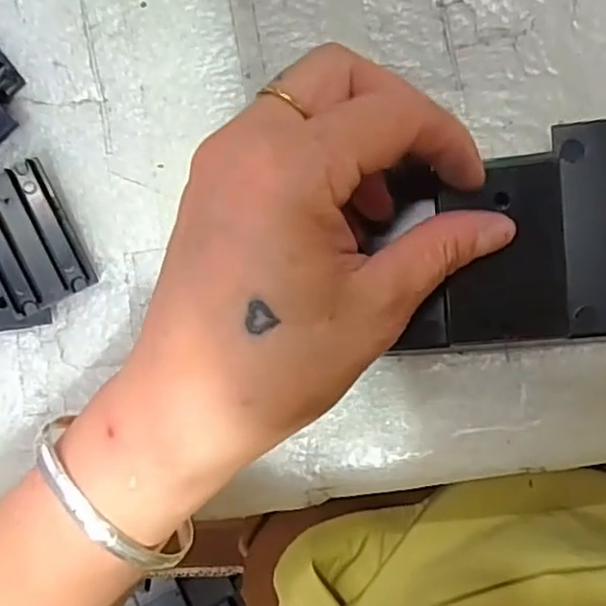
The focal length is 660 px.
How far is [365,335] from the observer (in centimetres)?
17.4

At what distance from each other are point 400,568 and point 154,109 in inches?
9.32

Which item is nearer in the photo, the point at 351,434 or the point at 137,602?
the point at 351,434

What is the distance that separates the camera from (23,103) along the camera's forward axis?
0.274m

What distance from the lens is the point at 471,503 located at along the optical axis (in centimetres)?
32.9

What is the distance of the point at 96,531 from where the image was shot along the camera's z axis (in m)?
0.178

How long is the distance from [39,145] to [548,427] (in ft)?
0.752

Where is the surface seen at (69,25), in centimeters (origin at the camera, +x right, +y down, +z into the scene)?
(-9.5, -11.3, 27.0)

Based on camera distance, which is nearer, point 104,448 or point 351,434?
point 104,448

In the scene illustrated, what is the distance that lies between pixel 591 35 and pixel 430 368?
0.133 m

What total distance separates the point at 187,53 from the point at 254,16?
30 mm

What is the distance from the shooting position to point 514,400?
237mm

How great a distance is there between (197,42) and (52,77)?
63 mm

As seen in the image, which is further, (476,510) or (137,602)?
(137,602)

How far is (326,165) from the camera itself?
15.8 cm

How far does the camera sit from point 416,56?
0.245 m

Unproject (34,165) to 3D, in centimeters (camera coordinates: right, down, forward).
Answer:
(-10.7, -5.5, 26.3)

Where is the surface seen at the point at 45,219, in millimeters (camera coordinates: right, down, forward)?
(-103, -33, 265)

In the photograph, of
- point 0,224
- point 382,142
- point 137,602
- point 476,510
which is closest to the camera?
point 382,142

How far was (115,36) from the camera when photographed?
0.878 feet

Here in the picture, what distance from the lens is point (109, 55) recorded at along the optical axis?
0.268m

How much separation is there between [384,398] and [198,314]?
0.107 meters

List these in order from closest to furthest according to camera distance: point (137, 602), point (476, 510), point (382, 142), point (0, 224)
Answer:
point (382, 142)
point (0, 224)
point (476, 510)
point (137, 602)
